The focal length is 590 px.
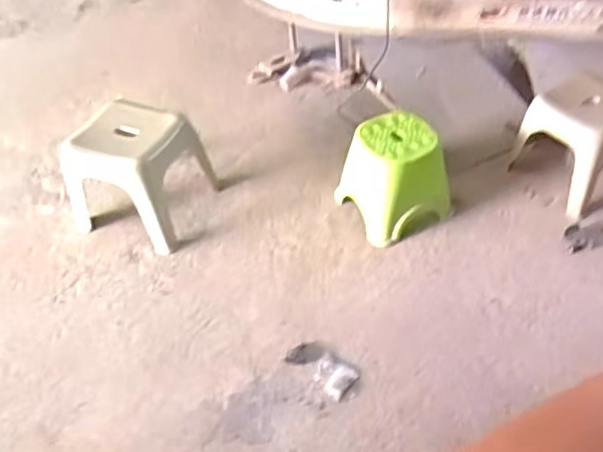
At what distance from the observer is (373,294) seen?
169.3cm

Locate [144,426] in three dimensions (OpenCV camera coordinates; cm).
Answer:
(-36.4, 47.8, 146.3)

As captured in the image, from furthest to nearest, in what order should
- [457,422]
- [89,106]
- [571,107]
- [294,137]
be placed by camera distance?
[89,106] → [294,137] → [571,107] → [457,422]

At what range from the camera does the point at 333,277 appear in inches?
69.09

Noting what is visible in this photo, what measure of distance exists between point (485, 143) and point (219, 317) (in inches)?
45.00

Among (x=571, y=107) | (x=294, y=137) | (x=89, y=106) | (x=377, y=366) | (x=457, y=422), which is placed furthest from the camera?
(x=89, y=106)

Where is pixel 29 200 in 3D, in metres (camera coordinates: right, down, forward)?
(-0.863, -0.082, 2.055)

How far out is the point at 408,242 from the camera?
5.893 feet

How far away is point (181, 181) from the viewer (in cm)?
211.8

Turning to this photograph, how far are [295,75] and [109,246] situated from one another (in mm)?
1005

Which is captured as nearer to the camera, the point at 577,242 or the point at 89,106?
the point at 577,242

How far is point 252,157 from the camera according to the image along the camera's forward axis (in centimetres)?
203.2

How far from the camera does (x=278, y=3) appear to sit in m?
1.850

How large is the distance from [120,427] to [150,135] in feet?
2.584

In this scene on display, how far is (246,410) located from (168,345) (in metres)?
0.301

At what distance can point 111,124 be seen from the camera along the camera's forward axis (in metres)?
1.756

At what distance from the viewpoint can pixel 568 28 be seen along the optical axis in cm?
179.5

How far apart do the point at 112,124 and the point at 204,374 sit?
2.464 ft

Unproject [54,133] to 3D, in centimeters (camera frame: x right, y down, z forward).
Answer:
(-87.4, -33.2, 228.9)

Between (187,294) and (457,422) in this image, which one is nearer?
(457,422)

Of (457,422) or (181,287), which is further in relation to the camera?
(181,287)

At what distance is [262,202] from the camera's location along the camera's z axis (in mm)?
1976

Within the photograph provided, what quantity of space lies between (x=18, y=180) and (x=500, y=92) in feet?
5.926
